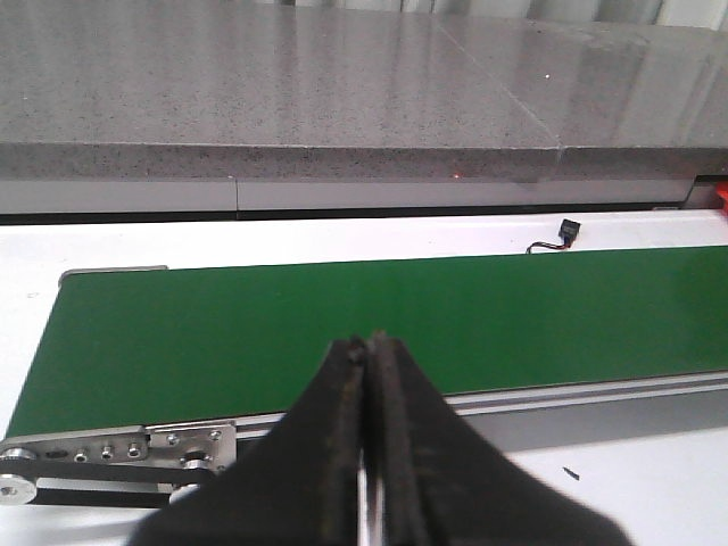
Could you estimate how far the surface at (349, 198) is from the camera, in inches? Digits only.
25.8
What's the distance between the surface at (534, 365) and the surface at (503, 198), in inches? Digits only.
13.3
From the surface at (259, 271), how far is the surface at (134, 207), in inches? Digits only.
9.3
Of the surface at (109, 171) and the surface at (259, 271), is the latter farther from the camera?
No.
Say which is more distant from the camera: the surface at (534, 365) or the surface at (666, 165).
surface at (666, 165)
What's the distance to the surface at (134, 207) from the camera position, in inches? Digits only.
24.2
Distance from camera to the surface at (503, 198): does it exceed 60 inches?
No.
